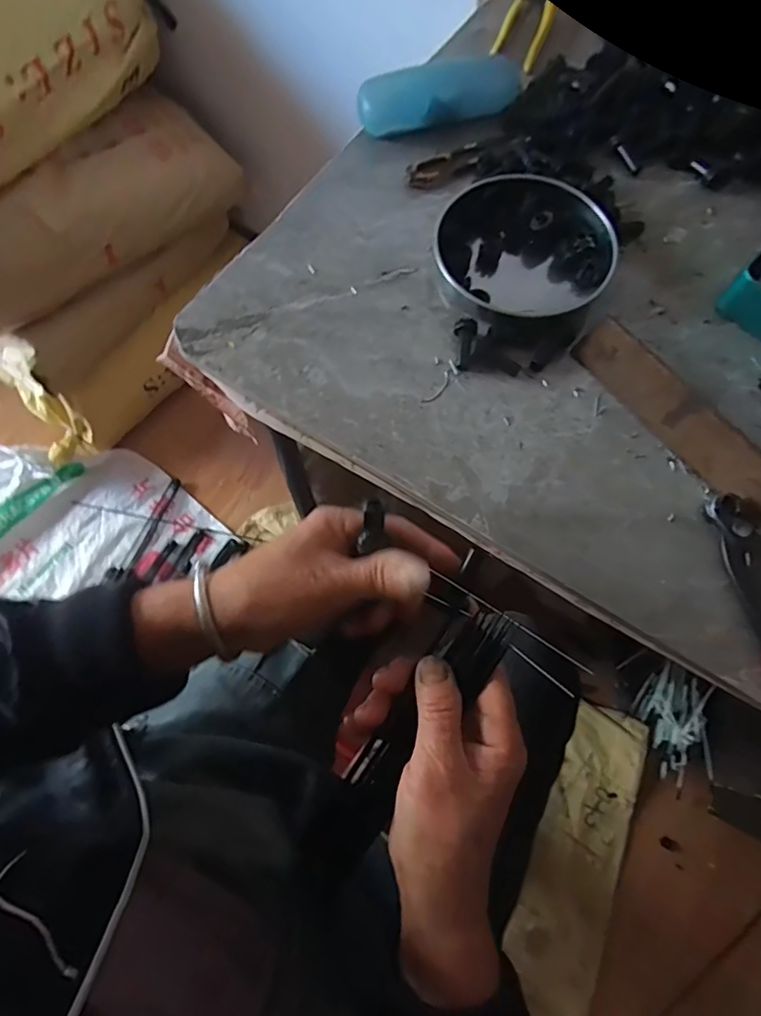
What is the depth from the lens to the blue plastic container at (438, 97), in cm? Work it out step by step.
Edge pixels: (357, 111), (521, 76)
Physical span across the view ≈ 15.4 cm
Apparent span = √((521 − 357)² + (111 − 76)²) = 168 px
Focal length ≈ 520 px
Depth = focal length × physical span / apparent span = 520 × 15.4 / 168 = 47.7 cm
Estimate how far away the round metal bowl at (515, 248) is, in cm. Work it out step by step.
Edge pixels: (432, 248), (619, 248)
Physical span across the view ≈ 15.2 cm
Apparent span = 619 − 432 = 187 px
Depth = focal length × physical span / apparent span = 520 × 15.2 / 187 = 42.3 cm
